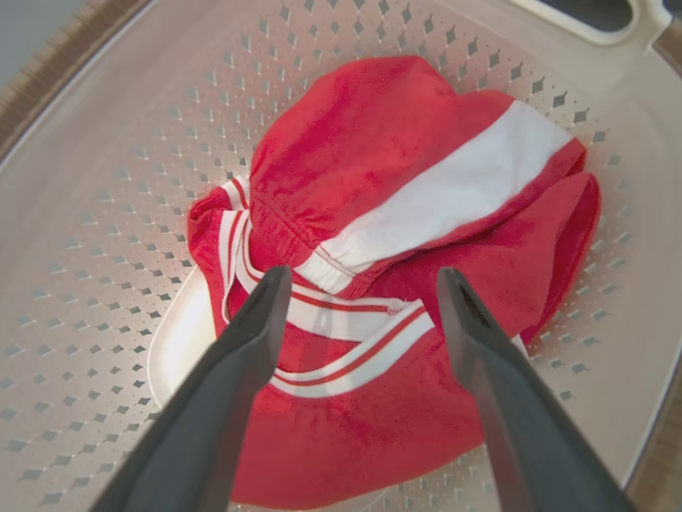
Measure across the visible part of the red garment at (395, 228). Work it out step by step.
Actual size ≈ 21.2 cm
Edges: (366, 59), (436, 467)
Size in the image = √((436 − 366)² + (467 − 59)²) = 414 px
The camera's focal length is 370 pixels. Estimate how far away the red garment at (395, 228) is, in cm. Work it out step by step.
Distance from the camera = focal length × actual size / size in the image = 370 × 21.2 / 414 = 18.9 cm
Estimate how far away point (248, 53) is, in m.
0.18
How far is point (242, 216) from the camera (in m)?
0.20
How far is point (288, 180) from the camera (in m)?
0.19
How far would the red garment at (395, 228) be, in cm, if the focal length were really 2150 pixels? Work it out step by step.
Distance from the camera = focal length × actual size / size in the image = 2150 × 21.2 / 414 = 110.1 cm
